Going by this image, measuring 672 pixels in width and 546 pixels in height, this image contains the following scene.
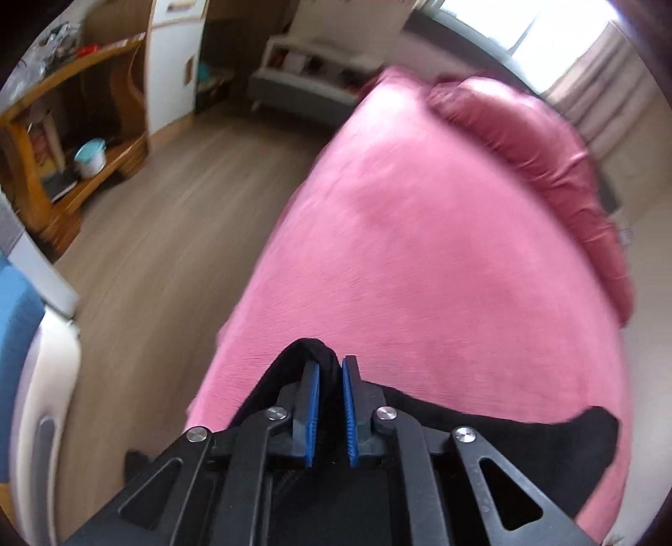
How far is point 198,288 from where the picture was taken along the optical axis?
61.8 centimetres

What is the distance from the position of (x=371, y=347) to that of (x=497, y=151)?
2.481 feet

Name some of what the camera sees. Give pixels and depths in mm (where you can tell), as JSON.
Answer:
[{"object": "bed", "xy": [419, 252], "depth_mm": 234}, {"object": "crumpled darker pink blanket", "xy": [546, 147]}, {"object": "black pants", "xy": [311, 350]}, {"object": "black cloth", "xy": [546, 440]}, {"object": "white cabinet", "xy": [172, 63]}]

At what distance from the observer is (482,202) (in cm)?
35.1

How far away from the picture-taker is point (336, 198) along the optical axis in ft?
0.785

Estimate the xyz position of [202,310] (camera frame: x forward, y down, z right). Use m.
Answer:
(0.598, 0.045, -0.319)

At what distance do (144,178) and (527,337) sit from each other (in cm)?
112.4

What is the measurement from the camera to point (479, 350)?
203 millimetres

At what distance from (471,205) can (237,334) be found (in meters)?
0.355

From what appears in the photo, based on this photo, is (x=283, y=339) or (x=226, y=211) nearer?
(x=283, y=339)

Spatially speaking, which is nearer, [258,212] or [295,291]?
[295,291]

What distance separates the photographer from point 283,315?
0.171 meters

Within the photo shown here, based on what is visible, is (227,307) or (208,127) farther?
(208,127)

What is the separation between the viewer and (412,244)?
23.6cm

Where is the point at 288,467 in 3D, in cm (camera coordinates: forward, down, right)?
(6.6, 5.4, -1.3)

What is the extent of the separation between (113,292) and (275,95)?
3.509 ft

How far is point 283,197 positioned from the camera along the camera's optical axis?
86.1 cm

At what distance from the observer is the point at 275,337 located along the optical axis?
163 millimetres
